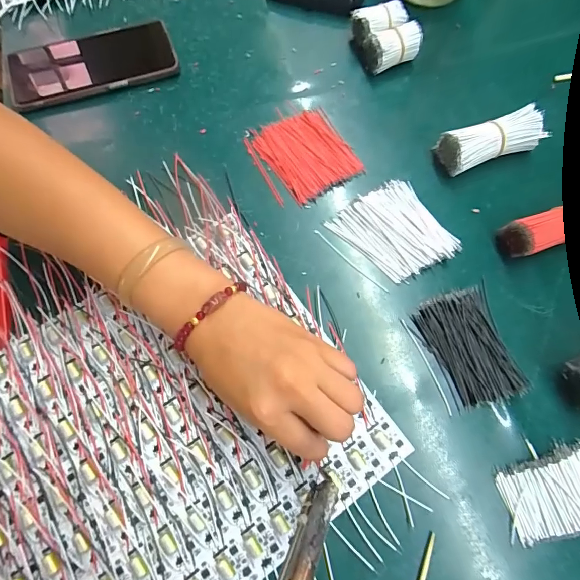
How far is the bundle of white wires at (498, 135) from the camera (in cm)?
36.6
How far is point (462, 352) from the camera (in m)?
0.31
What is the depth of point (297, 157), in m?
0.37
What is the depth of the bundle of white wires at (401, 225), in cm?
34.8
